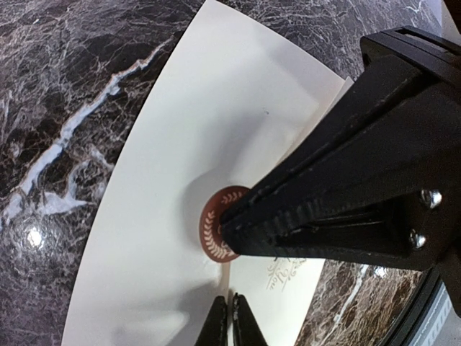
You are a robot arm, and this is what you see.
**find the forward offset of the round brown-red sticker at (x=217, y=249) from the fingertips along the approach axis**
0.5 cm

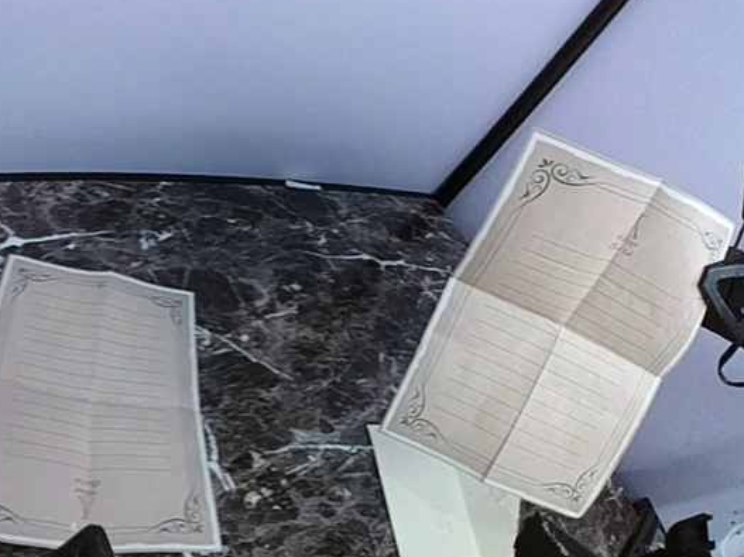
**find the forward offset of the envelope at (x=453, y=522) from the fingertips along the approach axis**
25.8 cm

